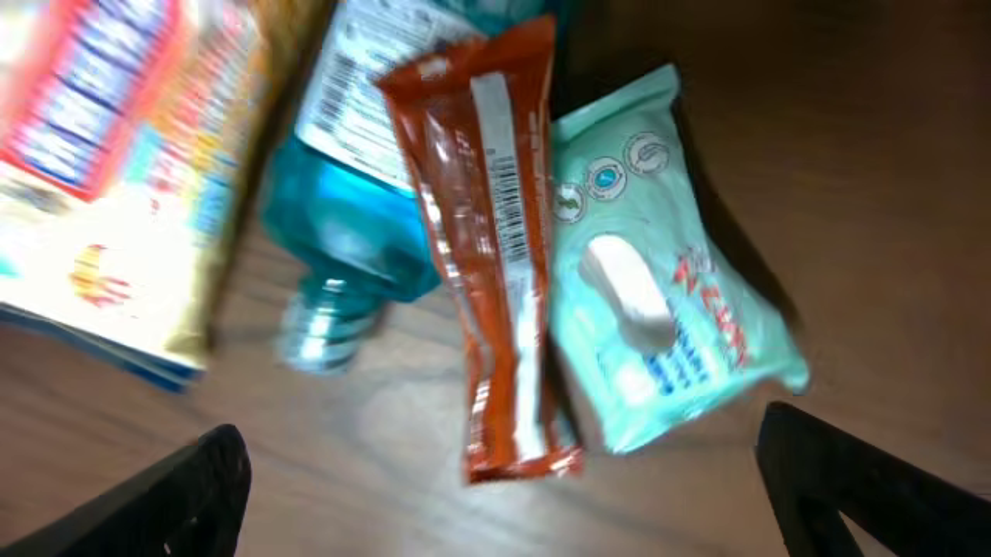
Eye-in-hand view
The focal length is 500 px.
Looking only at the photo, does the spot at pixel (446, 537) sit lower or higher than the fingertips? lower
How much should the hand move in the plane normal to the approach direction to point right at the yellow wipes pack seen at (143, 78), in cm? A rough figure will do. left: 12 cm, then up: 6 cm
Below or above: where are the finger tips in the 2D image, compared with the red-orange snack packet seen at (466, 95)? below
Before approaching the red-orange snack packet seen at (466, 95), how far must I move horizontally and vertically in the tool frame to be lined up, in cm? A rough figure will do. left: 1 cm, then up: 6 cm
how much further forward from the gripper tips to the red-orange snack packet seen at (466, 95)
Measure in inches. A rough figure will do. 3 in
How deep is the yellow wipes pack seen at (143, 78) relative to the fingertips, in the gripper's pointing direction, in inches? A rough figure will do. 4 in
